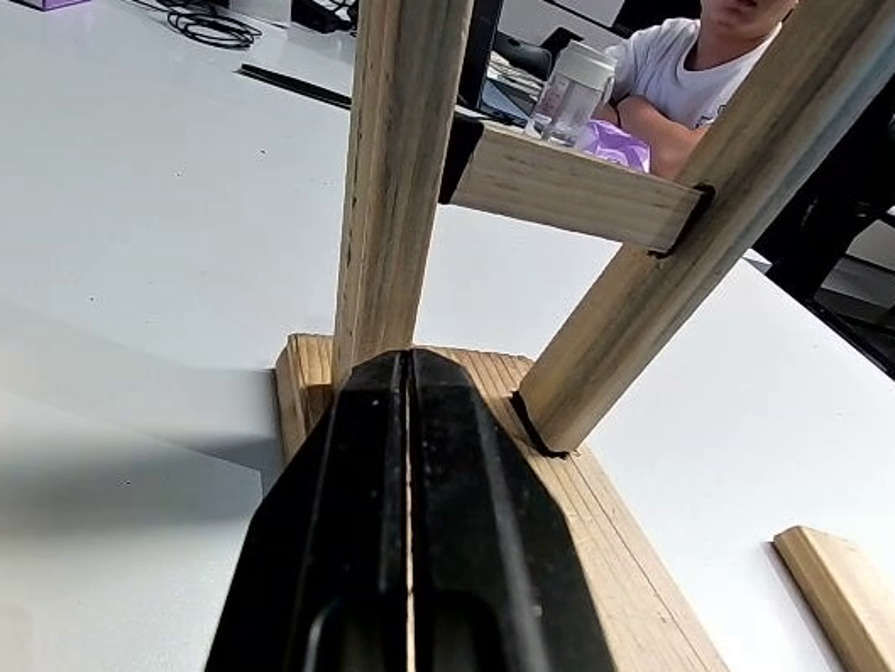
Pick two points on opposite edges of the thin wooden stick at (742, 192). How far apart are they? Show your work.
True size ≈ 3.4 cm
Opposite edges: (694, 157), (773, 215)
Size in pixels = √((773 − 694)² + (215 − 157)²) = 98 px
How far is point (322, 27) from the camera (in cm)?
92.4
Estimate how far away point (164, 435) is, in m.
0.19
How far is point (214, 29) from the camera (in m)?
0.68
